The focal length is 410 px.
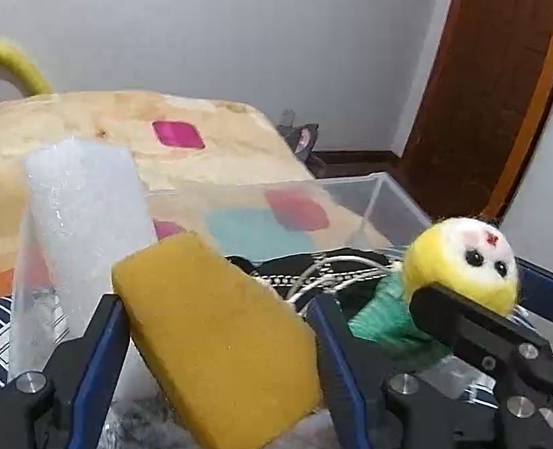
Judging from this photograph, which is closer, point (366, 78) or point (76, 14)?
point (76, 14)

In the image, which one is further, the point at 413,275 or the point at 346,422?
the point at 413,275

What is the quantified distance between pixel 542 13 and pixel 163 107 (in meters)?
1.830

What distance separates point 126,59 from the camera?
1357 mm

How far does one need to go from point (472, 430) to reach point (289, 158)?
764 millimetres

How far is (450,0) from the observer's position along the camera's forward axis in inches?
75.04

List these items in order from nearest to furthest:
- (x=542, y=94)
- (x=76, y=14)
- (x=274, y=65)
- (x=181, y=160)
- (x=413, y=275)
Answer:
1. (x=413, y=275)
2. (x=181, y=160)
3. (x=542, y=94)
4. (x=76, y=14)
5. (x=274, y=65)

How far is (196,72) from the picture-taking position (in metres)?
1.540

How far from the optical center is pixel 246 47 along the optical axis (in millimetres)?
1588

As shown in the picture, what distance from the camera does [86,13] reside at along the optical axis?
3.840 ft

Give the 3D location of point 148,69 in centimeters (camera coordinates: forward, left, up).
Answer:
(142.4, 47.8, 59.0)

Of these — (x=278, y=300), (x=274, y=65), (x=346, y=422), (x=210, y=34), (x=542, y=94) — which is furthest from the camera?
(x=274, y=65)

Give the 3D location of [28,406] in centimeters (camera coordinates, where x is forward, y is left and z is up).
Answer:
(6.4, 4.7, -3.7)

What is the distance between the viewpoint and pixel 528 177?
3.907 feet

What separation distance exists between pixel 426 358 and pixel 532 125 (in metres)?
1.275

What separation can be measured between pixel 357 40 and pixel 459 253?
197.6 centimetres

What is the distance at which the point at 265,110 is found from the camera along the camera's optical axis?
6.006 ft

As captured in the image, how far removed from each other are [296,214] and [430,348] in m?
0.153

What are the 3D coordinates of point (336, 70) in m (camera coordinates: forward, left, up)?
(1.900, -0.310, 0.747)

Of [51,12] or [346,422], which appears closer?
[346,422]

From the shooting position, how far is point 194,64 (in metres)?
1.516

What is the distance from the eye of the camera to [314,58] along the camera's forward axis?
179.0 centimetres

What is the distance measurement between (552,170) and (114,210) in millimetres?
1362
